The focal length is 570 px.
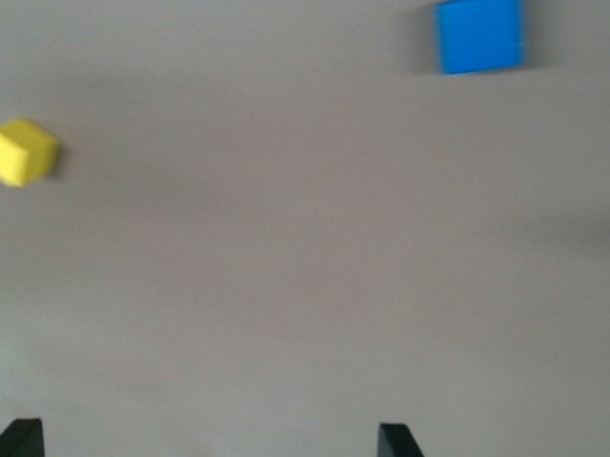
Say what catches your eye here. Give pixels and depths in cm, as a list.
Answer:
- blue block (479, 31): 39.4 cm

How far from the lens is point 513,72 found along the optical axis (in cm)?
44.3

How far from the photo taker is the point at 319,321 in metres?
0.598

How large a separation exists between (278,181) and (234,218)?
67 mm

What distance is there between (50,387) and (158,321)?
10.45 inches

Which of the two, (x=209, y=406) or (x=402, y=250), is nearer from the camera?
(x=402, y=250)

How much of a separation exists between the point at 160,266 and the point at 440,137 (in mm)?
338

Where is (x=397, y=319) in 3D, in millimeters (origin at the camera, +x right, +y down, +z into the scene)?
(90, 89, 567)

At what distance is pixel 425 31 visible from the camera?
17.67 inches

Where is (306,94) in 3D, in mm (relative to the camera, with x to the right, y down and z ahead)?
(1, -117, 499)

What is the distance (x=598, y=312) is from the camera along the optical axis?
0.501 meters

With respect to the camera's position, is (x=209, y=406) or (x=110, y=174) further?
(x=209, y=406)

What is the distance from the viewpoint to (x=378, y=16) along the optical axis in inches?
17.88

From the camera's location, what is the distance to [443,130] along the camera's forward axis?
0.477m

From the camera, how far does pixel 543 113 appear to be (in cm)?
44.9

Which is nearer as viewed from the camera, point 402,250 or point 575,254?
point 575,254

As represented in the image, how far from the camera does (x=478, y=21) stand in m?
0.392

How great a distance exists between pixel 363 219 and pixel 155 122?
0.745ft
